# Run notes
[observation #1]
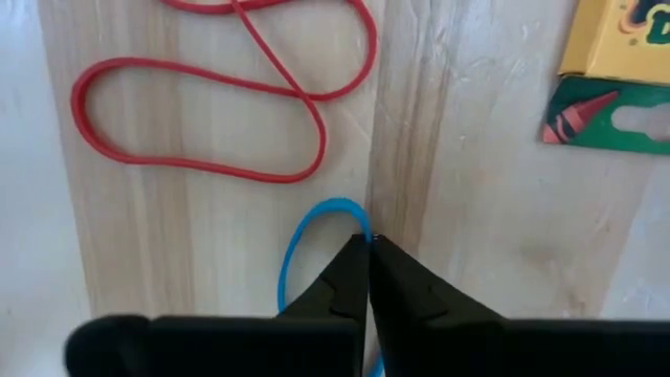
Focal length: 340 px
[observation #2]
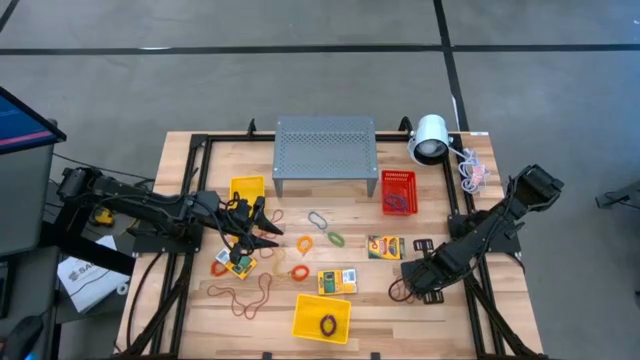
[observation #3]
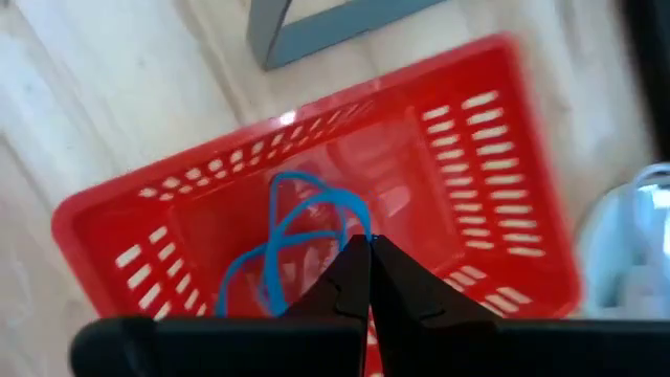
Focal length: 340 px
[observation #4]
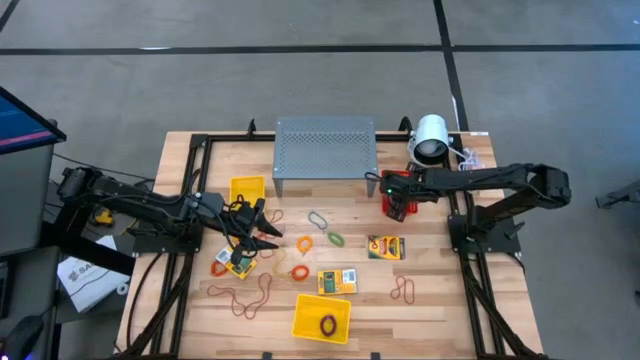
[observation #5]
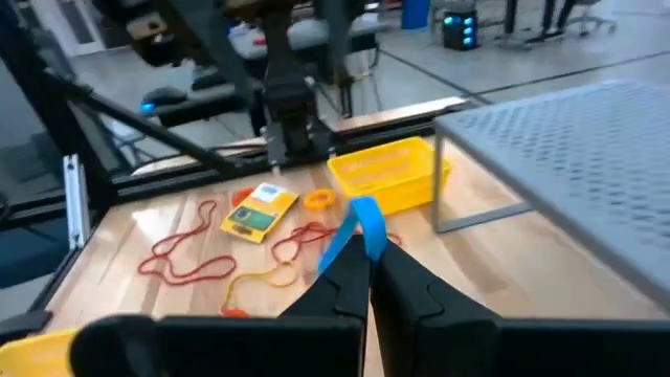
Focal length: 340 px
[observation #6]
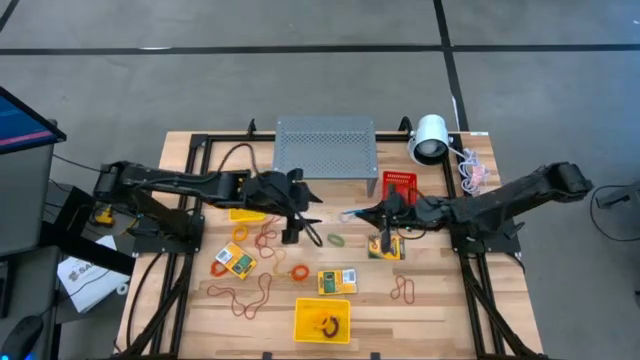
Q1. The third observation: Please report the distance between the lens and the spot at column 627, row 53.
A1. 8.7 inches

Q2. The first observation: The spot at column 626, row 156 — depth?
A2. 4.0 inches

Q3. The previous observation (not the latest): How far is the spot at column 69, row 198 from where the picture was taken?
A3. 21.0 inches

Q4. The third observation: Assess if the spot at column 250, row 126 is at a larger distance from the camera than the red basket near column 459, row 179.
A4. nope

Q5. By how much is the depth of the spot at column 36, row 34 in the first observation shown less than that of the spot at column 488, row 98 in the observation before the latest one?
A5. 117.1 inches

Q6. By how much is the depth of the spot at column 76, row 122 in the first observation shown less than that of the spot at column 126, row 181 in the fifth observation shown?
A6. 21.4 inches

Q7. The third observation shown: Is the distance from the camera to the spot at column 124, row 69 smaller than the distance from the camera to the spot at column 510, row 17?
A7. yep

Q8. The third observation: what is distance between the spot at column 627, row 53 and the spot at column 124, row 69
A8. 11.5 inches

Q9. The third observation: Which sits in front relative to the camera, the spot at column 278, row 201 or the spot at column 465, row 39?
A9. the spot at column 278, row 201

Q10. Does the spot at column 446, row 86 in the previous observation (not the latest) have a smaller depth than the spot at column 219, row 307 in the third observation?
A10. nope

